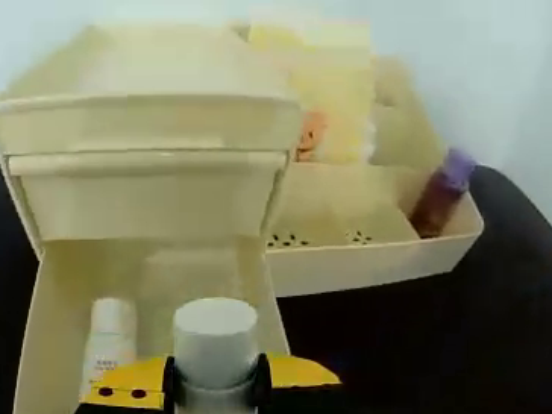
**I'm checking: the spot at [395, 53] further than 540 mm from the camera?
A. No
B. Yes**
A.

**Please compute the straight-line distance between the spot at [182, 23] and the spot at [352, 351].
A. 184 mm
B. 108 mm
C. 316 mm**
C.

**The spot at [352, 351] is it farther from camera than the spot at [431, 128]?
A. Yes
B. No**
B.

**distance from camera to the spot at [228, 360]?
A. 92 mm
B. 50 mm
C. 168 mm**
A.

**What's the distance to the spot at [442, 282] from the camera position?
A. 126 mm
B. 275 mm
C. 1314 mm
D. 601 mm**
B.

**For the spot at [182, 23] and the spot at [237, 249], which is farther from the camera?
A. the spot at [237, 249]
B. the spot at [182, 23]**
B.

